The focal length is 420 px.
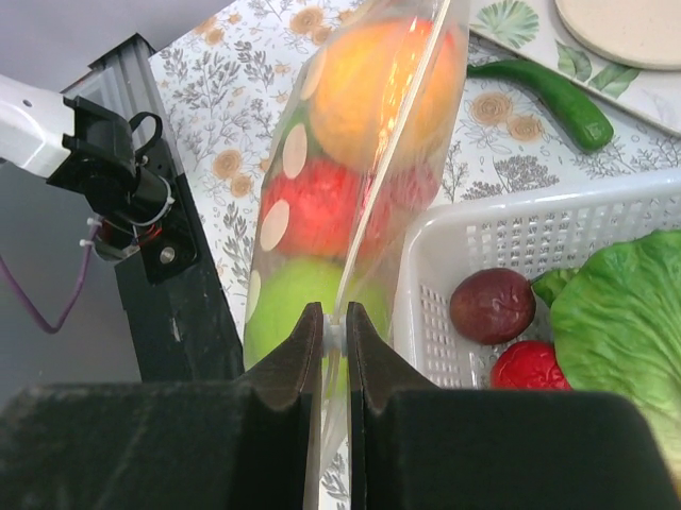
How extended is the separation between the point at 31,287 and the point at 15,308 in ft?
0.108

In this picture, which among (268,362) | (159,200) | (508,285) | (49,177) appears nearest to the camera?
(268,362)

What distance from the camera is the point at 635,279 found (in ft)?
0.810

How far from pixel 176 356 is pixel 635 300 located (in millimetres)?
409

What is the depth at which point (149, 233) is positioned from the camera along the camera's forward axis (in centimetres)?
49.8

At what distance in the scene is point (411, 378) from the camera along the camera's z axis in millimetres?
81

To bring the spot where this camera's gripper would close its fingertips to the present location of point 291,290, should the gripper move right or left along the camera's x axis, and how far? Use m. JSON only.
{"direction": "left", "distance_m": 0.021}

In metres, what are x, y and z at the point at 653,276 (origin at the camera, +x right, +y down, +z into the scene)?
(0.183, 0.010, 0.242)

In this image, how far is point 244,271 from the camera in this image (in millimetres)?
448

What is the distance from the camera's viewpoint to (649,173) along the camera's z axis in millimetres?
257

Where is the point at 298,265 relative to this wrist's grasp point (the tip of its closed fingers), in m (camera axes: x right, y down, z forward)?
(-0.018, -0.017, 0.040)

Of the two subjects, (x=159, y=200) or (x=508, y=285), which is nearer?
(x=508, y=285)

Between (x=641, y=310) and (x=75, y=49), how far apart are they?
76.7cm

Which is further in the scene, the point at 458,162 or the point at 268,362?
the point at 458,162

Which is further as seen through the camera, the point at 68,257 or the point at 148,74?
the point at 148,74

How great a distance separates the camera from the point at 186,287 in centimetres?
46.6

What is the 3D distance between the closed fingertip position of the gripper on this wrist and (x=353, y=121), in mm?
86

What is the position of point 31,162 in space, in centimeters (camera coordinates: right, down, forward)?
(-27.2, -8.6, 36.3)

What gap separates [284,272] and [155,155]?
1.416 ft

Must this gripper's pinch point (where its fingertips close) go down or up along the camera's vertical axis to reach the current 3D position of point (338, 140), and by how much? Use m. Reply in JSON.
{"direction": "up", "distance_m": 0.072}

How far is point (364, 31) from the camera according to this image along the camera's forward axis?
18.4cm

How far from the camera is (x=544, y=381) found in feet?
0.880

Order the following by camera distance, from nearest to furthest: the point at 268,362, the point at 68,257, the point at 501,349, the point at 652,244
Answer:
1. the point at 268,362
2. the point at 652,244
3. the point at 501,349
4. the point at 68,257

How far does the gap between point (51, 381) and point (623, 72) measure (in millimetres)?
686

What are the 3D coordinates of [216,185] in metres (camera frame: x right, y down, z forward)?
(-0.148, -0.089, 0.498)

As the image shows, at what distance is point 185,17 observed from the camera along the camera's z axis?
633 millimetres

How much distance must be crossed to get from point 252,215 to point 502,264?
27.0 centimetres
